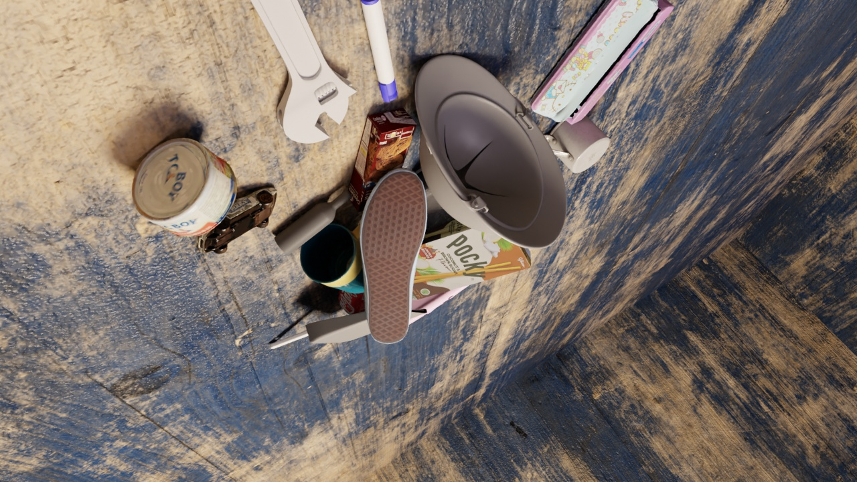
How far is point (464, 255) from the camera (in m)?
0.880
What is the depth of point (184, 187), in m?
0.553
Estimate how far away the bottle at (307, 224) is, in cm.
79.5
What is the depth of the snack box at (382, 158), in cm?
77.4
